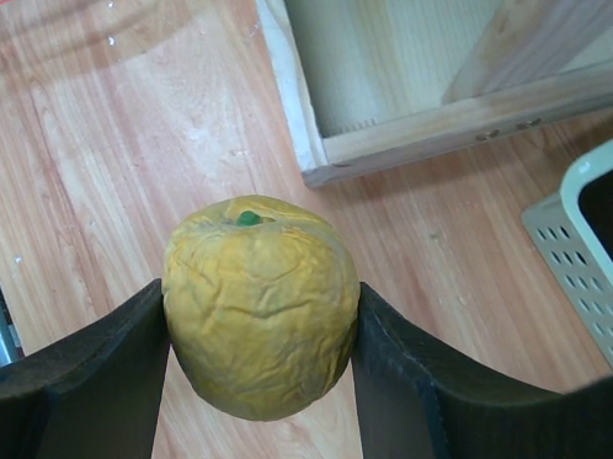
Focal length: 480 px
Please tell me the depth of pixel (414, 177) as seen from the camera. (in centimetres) ~30.4 cm.
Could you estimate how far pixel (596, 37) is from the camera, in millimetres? ~207 mm.
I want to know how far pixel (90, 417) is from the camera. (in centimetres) ~8.0 cm.
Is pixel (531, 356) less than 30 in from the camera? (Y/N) Y.
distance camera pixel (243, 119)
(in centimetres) ~31.4 cm.
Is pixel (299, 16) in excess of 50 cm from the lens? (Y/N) N.
